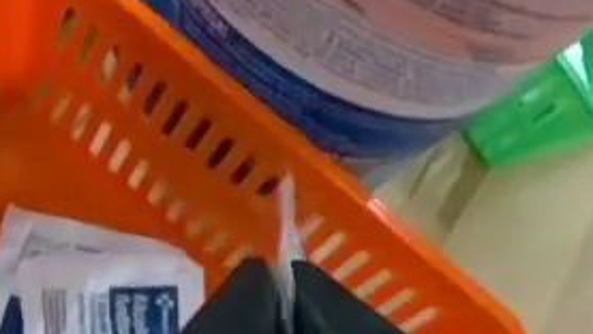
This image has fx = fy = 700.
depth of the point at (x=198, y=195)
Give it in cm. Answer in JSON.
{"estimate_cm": 18.1}
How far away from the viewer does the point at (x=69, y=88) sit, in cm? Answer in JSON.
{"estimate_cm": 17.8}
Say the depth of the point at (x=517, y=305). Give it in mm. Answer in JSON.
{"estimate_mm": 234}
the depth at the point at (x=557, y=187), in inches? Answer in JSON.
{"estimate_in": 10.5}
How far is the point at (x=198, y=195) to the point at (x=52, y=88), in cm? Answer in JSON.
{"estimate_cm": 4.8}
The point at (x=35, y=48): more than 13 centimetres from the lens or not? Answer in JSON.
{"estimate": true}
